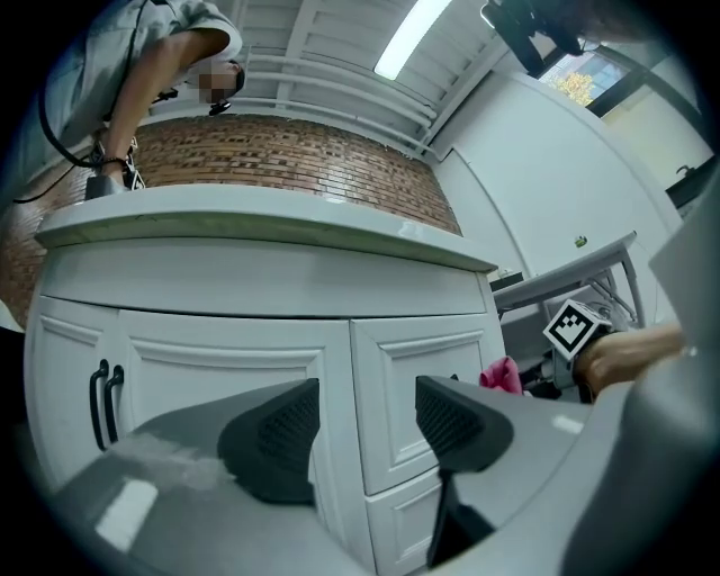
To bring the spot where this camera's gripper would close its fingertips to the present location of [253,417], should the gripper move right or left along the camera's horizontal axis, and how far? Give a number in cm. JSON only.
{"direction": "left", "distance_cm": 4.8}

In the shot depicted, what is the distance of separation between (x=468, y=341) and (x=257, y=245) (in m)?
0.348

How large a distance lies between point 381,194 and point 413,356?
3.733 feet

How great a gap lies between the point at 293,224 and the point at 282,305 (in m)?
0.090

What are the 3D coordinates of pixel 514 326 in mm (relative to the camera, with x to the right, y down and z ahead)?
(899, 221, 802)

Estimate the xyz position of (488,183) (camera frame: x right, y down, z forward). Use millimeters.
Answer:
(992, -840, 1034)

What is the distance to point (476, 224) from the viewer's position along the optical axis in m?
1.154

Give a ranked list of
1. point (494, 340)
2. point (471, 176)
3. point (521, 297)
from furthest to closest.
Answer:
point (471, 176) → point (521, 297) → point (494, 340)

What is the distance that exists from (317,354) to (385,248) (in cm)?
16.5

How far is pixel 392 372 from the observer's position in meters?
0.191

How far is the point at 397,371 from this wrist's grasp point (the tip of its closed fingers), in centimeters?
10.3

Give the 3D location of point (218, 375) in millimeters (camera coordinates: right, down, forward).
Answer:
(-141, 83, 125)

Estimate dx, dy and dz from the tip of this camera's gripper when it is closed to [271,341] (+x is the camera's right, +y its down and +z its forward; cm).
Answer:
(-10.0, -0.2, 4.4)

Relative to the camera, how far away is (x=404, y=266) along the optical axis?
25.9cm

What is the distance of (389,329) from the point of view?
0.677 ft

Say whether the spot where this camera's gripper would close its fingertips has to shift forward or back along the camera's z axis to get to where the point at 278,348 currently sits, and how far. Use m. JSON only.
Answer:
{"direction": "forward", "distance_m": 0.045}

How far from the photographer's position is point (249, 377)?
0.137 m

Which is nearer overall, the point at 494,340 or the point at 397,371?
the point at 397,371

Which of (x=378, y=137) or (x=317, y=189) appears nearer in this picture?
(x=317, y=189)

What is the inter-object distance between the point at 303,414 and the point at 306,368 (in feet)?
0.311

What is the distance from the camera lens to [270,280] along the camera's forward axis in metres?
0.176

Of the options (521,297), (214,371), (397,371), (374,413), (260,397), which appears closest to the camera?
(260,397)

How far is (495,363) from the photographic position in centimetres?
25.3

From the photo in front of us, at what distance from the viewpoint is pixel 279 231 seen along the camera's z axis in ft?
0.585

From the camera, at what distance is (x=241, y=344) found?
0.464 feet

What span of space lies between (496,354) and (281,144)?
1543mm

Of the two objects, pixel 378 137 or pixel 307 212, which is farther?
pixel 378 137
